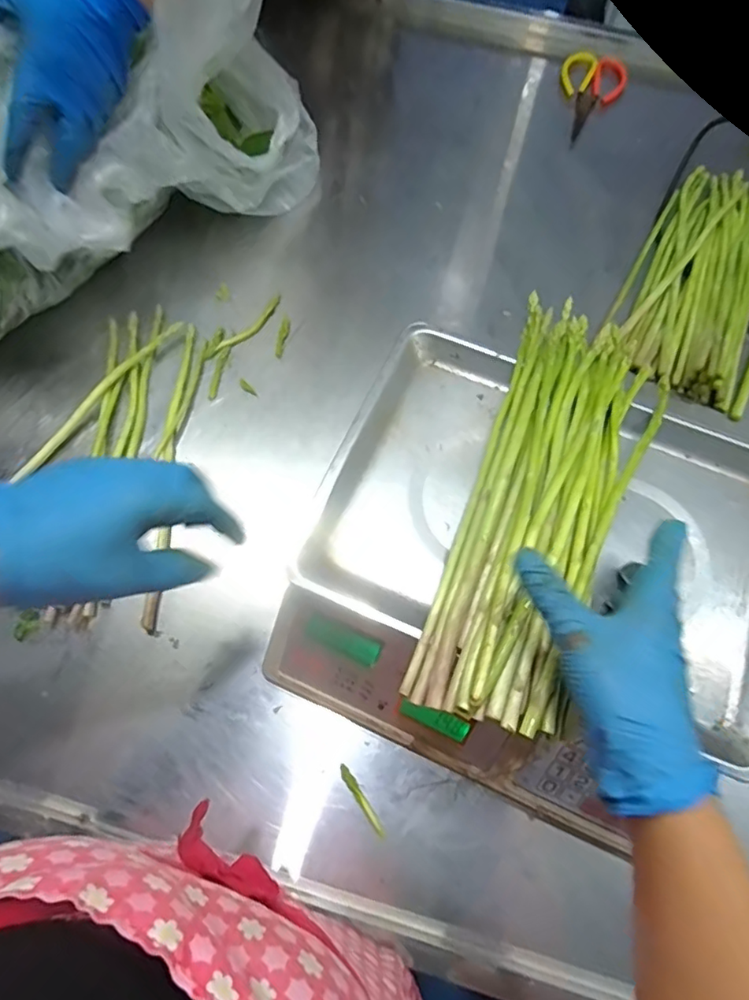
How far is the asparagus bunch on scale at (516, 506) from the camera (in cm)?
39.5
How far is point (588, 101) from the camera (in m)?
0.739
